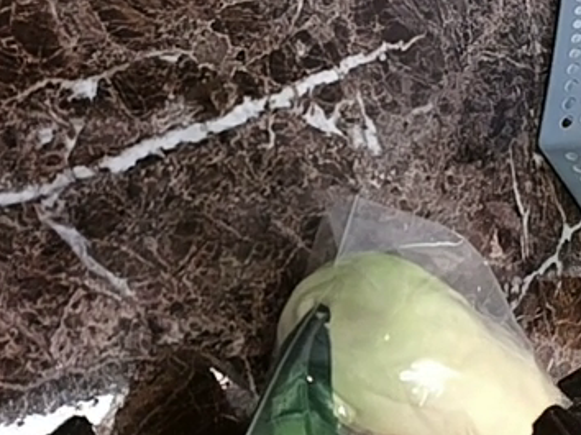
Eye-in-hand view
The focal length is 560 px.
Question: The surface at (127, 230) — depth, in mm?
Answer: 169mm

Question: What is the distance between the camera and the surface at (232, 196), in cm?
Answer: 19.3cm

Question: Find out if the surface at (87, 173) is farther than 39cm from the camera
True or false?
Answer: False

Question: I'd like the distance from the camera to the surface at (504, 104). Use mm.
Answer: 315mm

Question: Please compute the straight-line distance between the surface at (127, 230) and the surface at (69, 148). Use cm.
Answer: 3.1cm

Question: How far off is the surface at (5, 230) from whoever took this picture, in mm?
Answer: 144mm

